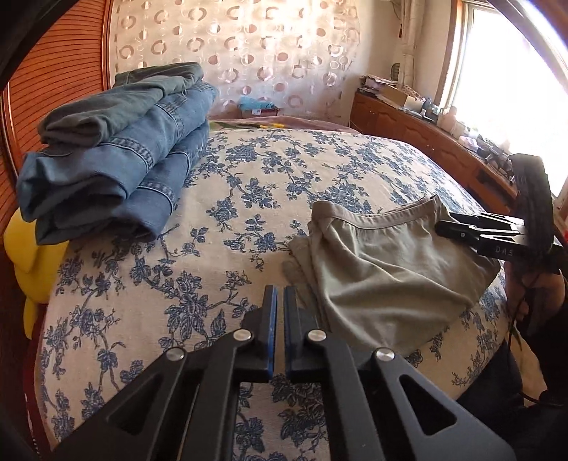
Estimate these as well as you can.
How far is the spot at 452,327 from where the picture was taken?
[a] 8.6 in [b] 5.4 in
b

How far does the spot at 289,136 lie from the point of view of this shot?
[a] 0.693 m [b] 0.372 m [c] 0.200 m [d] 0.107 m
b

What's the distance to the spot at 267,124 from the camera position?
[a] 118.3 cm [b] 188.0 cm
a

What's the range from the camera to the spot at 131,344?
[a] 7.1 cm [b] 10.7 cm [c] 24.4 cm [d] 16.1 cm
b

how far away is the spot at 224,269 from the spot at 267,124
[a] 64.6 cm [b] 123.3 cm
b

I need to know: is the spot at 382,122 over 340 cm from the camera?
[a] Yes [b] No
b

